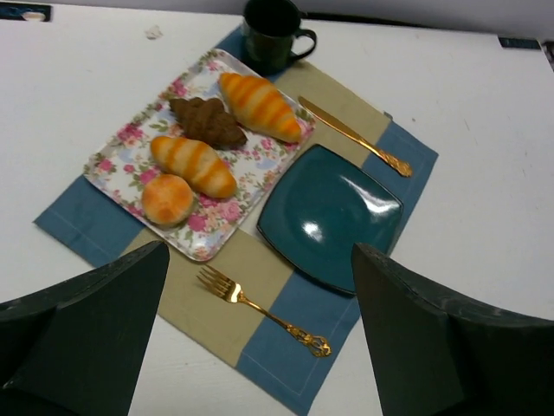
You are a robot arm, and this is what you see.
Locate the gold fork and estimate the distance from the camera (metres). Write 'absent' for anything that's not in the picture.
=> (260, 308), 0.444 m
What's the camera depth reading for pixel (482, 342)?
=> 0.056 m
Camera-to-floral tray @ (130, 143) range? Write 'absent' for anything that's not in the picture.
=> 0.481 m
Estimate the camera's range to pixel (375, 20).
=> 0.688 m
